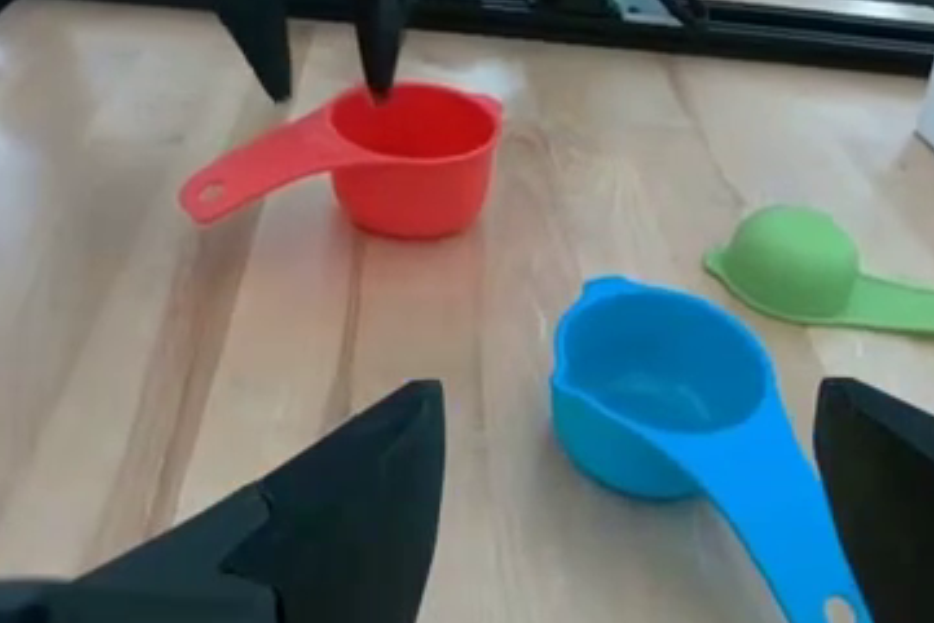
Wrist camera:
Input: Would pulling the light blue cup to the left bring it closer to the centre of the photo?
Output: yes
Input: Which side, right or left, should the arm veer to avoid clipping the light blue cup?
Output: left
